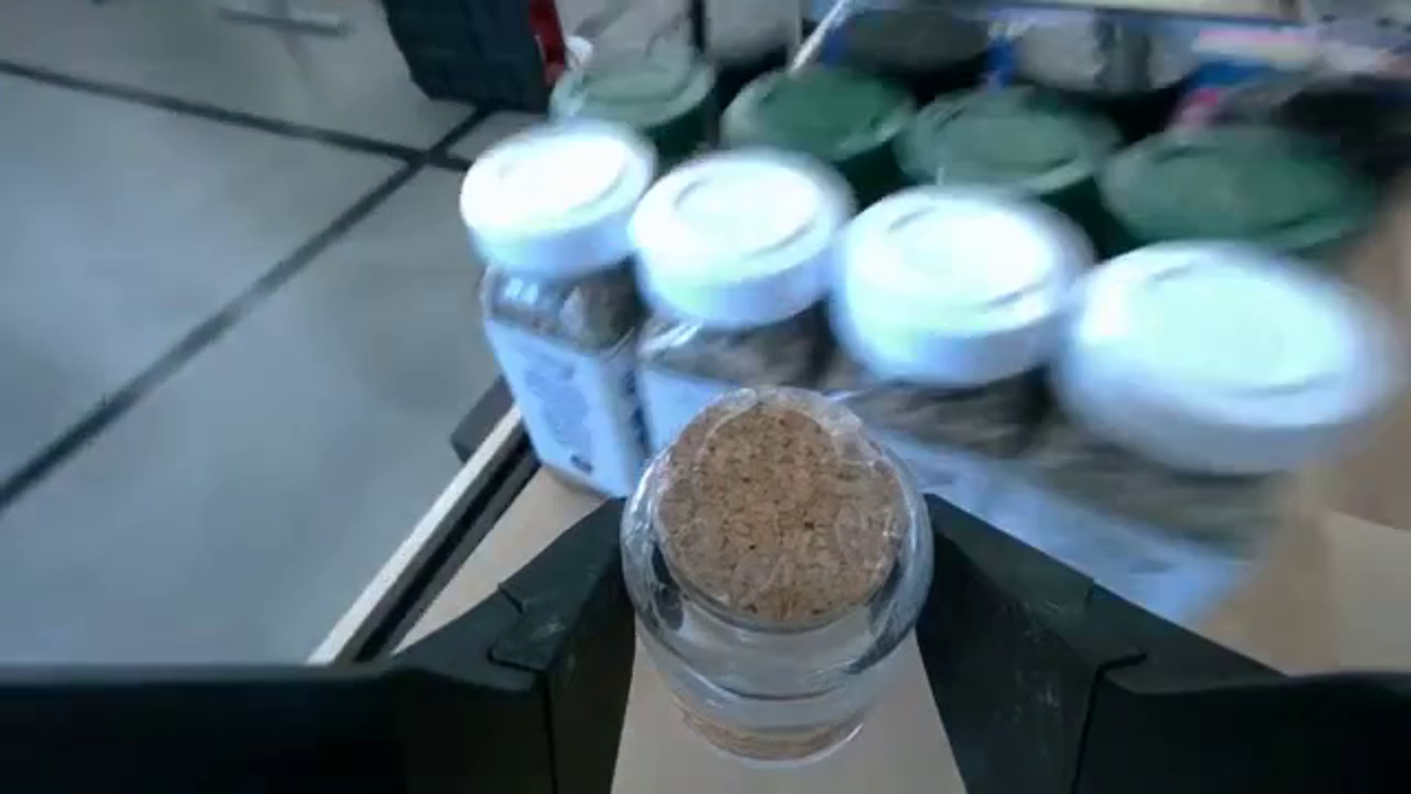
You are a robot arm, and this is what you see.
In this shot, the vertical image direction of the cork-coloured lid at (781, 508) with respect to the white-lidded jar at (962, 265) is down.
Compared with the cork-coloured lid, the white-lidded jar is, in distance from the camera, farther.
Answer: to be horizontally centred in the photo, the white-lidded jar moves left.
